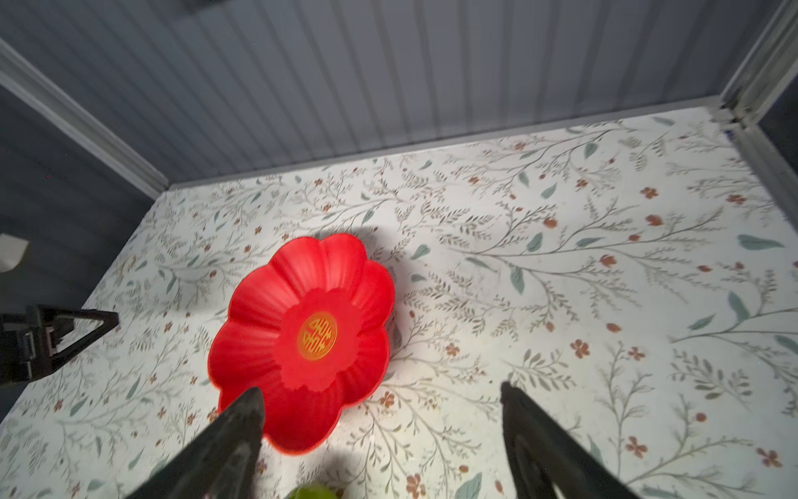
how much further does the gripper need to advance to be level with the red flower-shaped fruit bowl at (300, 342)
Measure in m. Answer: 0.227 meters from the fingertips.
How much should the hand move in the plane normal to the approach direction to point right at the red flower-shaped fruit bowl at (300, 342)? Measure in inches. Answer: Go 4.4 inches left and 7.8 inches down.
